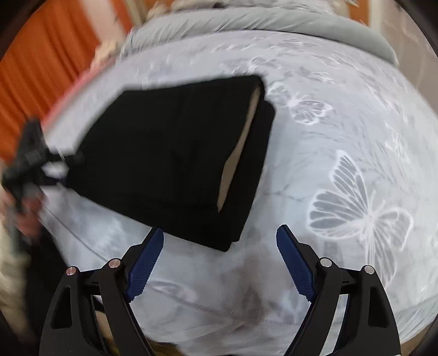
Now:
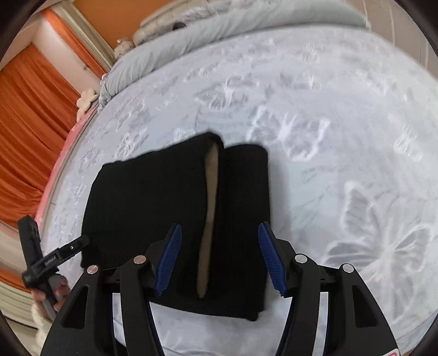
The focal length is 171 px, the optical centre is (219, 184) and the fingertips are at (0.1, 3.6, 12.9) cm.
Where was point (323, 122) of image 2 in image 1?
[327, 106]
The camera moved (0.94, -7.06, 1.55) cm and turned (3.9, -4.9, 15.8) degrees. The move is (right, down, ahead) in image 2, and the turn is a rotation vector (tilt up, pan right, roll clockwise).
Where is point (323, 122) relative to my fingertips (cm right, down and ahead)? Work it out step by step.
Match in image 1: (327, 106)
Lens distortion: too large to triangulate
Depth ≈ 19.1 cm
Right of the camera ≈ 14.2 cm
Down from the camera ≈ -8.5 cm
From the fingertips = (right, down, depth) - fingertips = (14.2, -8.5, 19.1) - (0.1, 3.6, 12.9) = (14.1, -12.1, 6.2) cm
Would the fingertips close on that exact spot? no
